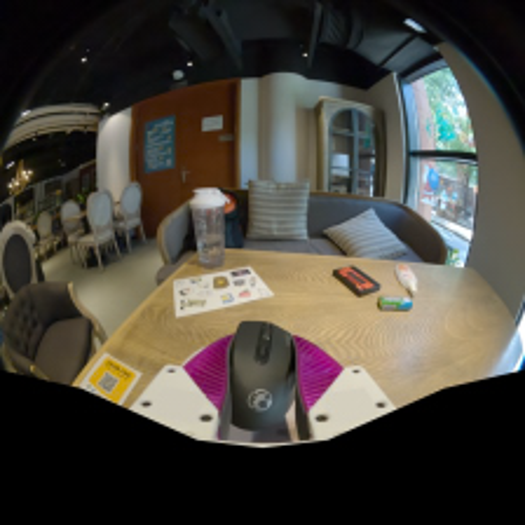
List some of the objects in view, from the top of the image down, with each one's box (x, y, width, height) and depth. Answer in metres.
wooden display cabinet: [316, 96, 71, 101]; 1.910 m
striped pillow: [246, 180, 63, 59]; 1.386 m
white dining chair: [115, 183, 30, 70]; 2.491 m
clear plastic bottle: [190, 188, 37, 79]; 0.490 m
gray sofa: [157, 190, 291, 94]; 1.221 m
white dining chair: [77, 190, 45, 80]; 1.879 m
striped pillow: [323, 209, 85, 51]; 1.214 m
white plastic tube: [396, 262, 21, 33]; 0.487 m
black and red box: [333, 265, 47, 33]; 0.497 m
white sticker sheet: [173, 267, 101, 49]; 0.462 m
green battery: [377, 295, 35, 17]; 0.389 m

